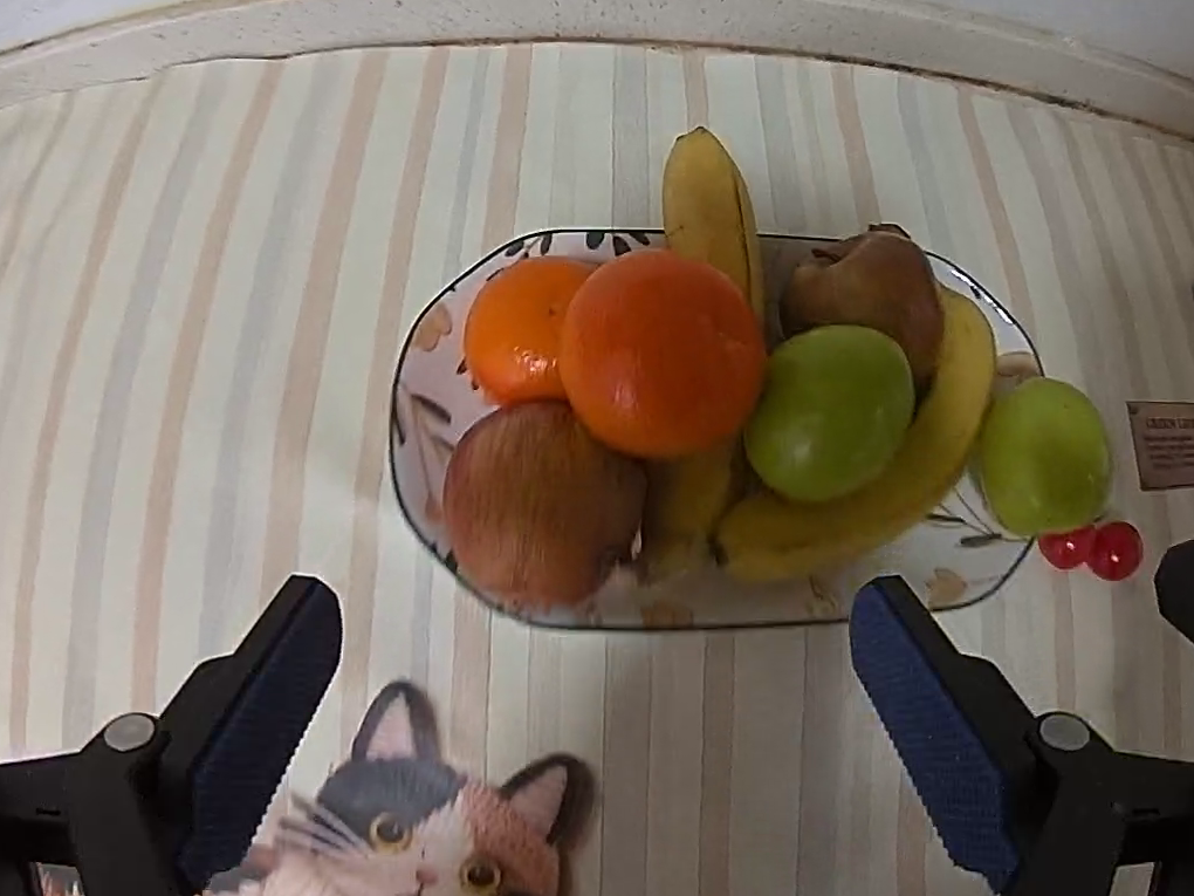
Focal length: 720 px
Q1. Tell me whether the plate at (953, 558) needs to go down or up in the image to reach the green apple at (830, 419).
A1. Up

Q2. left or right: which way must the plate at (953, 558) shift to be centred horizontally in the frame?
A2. Left

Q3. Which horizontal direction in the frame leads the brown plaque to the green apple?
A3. Left

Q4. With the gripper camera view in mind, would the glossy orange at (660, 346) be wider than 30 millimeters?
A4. Yes

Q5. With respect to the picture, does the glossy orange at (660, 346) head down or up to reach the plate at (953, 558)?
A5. Down

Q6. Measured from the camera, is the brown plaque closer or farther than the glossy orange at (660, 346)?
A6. Farther

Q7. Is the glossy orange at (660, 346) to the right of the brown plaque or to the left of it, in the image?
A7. Left

